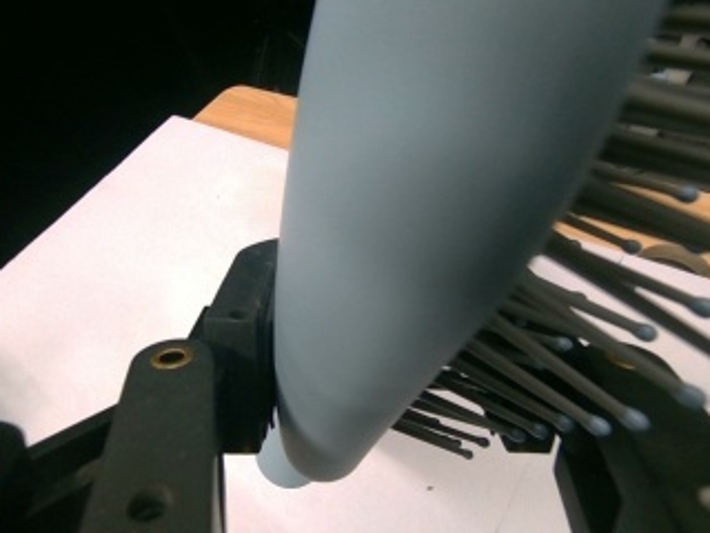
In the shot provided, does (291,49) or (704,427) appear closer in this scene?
(704,427)

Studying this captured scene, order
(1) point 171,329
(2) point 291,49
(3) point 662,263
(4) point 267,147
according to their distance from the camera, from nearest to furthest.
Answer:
1. (3) point 662,263
2. (1) point 171,329
3. (4) point 267,147
4. (2) point 291,49

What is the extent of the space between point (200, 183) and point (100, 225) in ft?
0.38

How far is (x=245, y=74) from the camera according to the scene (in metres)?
1.51

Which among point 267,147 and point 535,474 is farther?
point 267,147

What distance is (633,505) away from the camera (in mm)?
54

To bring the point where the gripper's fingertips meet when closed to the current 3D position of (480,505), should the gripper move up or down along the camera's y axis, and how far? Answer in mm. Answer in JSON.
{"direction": "down", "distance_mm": 128}

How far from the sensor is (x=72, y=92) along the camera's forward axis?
1036 millimetres

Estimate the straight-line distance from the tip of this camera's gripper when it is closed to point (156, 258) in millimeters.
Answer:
385

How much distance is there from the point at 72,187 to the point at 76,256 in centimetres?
75.9

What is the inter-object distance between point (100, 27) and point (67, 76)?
5.65 inches

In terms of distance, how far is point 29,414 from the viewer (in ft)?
1.21

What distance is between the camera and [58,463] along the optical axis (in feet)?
0.20

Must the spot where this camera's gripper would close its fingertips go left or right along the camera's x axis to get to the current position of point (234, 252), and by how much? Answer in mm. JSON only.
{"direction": "left", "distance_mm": 113}

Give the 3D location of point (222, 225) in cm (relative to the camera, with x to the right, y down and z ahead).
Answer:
(-12.6, -3.9, 45.6)

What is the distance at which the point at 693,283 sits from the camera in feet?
1.08

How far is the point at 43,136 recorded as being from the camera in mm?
1000

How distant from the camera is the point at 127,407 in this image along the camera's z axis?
0.200ft

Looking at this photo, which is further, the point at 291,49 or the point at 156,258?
the point at 291,49

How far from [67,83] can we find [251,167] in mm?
798

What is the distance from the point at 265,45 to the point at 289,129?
3.474ft

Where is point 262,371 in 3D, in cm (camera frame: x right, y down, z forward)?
(-1.5, 1.7, 7.9)

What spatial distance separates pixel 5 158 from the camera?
0.94 metres

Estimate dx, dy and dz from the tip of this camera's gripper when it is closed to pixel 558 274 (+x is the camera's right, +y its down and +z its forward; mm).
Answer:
(142, -1, 240)

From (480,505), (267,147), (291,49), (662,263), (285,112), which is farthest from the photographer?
(291,49)

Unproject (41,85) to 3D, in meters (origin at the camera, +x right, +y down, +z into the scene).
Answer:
(-0.657, -0.379, 0.971)

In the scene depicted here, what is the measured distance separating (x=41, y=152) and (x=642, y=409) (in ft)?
3.98
